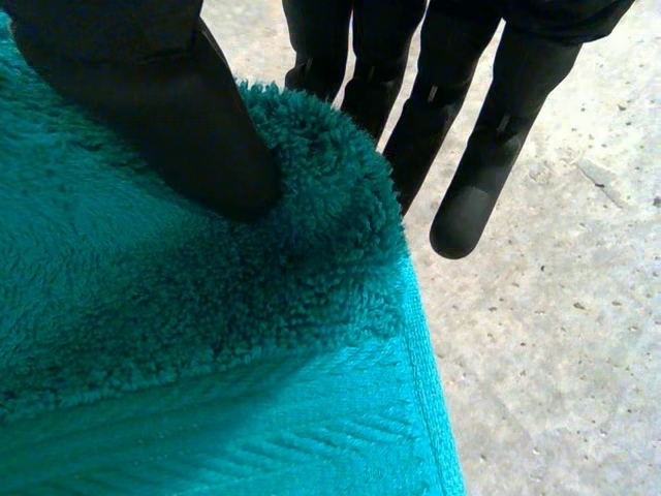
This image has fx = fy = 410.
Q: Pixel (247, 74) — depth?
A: Pixel (247, 74) sits about 56 centimetres away.
